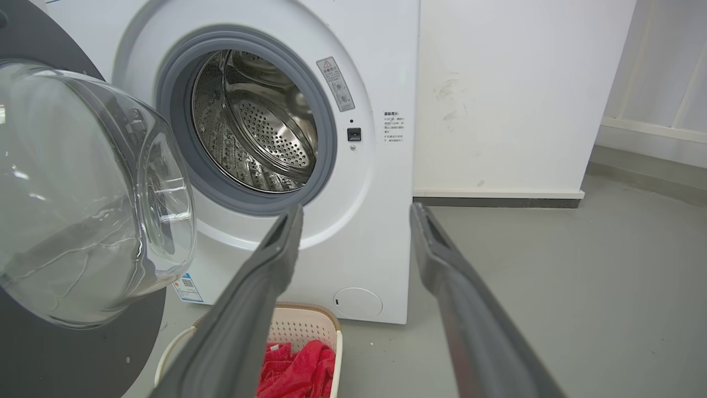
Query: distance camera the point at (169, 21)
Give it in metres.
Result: 0.416 m
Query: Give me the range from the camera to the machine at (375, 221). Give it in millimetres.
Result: 512 mm
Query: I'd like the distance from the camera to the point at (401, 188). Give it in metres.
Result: 0.471 m
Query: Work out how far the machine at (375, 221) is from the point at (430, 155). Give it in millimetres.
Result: 629 mm
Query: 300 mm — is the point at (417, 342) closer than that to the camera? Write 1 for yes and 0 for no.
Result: 0
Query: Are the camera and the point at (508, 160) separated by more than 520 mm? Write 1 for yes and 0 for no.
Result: 1
